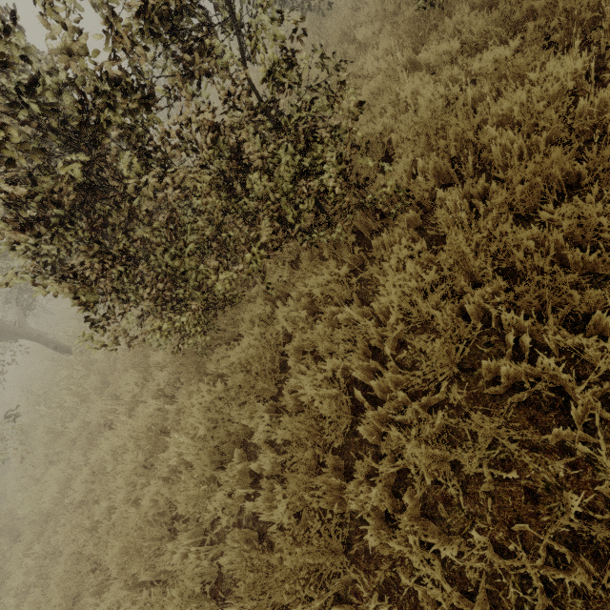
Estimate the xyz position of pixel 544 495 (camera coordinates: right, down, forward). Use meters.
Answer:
(1.66, 1.32, 2.12)

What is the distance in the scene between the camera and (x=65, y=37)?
1.88 metres

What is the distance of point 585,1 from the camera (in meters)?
3.29

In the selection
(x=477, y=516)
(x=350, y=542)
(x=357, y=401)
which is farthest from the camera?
(x=357, y=401)

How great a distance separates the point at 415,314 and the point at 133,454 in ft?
15.4

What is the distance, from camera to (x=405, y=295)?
2.94 metres

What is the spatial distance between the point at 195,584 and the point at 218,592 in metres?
0.32

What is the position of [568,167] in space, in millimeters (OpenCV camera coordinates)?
(2386, -1247, 2762)

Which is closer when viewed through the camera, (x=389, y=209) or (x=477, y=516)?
(x=477, y=516)

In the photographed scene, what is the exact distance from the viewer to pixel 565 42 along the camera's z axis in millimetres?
3250

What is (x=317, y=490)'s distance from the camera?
112 inches

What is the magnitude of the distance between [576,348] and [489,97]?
3067 mm

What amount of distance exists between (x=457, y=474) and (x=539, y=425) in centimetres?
72

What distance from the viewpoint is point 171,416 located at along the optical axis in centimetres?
496

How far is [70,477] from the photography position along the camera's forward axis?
6.14m

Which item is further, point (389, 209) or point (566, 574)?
point (389, 209)

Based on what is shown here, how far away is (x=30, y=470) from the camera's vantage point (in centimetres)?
752

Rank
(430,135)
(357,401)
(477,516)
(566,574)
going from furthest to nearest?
(430,135) → (357,401) → (477,516) → (566,574)

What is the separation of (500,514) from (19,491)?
10.7 m

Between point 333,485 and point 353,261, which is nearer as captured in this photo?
point 333,485

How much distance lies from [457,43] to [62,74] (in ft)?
15.7

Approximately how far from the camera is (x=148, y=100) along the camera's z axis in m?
2.12

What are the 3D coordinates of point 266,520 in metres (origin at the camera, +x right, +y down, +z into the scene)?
(-0.38, 2.14, 3.03)
